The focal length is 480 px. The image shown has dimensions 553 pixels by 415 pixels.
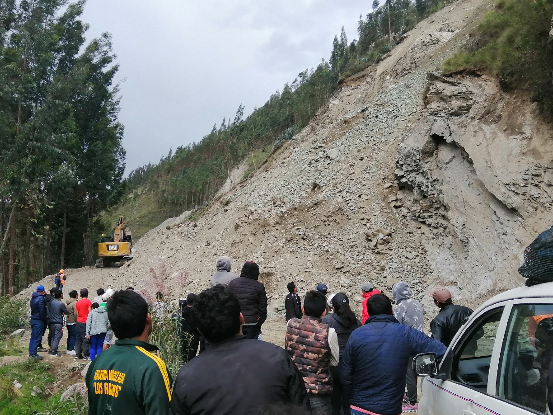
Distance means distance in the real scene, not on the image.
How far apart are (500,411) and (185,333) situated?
15.5ft

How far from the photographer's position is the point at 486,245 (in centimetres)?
1390

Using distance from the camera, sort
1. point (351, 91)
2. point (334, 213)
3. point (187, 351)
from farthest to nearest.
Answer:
point (351, 91), point (334, 213), point (187, 351)

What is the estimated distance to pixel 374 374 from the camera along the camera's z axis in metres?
3.60

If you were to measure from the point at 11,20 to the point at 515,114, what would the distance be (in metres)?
22.0

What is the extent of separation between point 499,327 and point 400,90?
2452 cm

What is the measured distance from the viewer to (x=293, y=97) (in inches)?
2402

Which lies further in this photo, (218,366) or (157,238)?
(157,238)

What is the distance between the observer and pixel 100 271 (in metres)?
27.5

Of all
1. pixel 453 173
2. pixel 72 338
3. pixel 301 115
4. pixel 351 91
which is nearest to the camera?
pixel 72 338

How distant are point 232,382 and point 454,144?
15734mm

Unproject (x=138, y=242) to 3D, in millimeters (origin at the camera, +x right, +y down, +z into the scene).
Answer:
(-9555, 2426, 32747)

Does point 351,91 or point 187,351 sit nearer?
point 187,351

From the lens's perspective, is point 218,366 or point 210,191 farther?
point 210,191

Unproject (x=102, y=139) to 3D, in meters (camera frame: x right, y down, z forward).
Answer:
(-12.70, -4.94, 34.80)

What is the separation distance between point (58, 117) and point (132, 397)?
26.0 m

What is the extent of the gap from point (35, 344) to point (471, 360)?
30.4ft

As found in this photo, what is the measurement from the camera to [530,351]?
103 inches

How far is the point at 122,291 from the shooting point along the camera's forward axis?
107 inches

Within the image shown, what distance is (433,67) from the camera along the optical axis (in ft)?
83.1

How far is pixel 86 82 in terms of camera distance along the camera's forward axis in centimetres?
3115

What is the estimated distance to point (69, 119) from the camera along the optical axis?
88.9ft

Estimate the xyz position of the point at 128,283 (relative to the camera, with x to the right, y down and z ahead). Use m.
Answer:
(-6.82, 3.48, 21.71)
